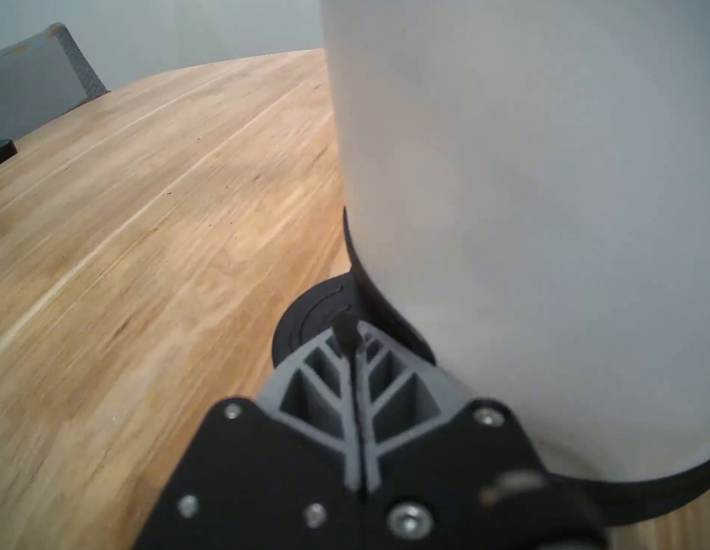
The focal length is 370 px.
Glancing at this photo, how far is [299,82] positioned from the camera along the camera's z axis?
1.603 feet

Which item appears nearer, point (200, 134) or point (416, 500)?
point (416, 500)

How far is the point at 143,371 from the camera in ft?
0.48

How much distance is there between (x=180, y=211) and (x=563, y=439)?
0.25m

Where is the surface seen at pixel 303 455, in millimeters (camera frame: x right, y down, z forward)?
(-9, 33, 66)

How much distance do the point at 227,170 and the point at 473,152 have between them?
26.6cm

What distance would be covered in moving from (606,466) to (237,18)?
311.5 centimetres

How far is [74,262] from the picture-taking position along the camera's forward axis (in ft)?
0.70

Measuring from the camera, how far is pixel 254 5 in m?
2.29

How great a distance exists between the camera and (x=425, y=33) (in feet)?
0.18

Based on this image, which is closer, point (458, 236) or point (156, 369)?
point (458, 236)

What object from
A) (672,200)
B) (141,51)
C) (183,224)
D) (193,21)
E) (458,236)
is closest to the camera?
(672,200)

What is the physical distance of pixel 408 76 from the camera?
6.1cm

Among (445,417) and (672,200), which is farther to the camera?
(445,417)

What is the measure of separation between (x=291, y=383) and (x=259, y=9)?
117.86 inches

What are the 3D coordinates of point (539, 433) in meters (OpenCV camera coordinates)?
(0.043, 0.038, 0.082)

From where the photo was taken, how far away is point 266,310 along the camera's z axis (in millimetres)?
165

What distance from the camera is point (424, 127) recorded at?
0.06 m

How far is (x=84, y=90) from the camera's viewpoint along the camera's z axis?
3.073 ft

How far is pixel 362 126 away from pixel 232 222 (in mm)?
167

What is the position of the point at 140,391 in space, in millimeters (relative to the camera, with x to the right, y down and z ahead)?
(-85, 47, 139)

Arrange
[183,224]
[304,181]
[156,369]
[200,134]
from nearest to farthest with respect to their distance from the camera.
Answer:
[156,369] < [183,224] < [304,181] < [200,134]
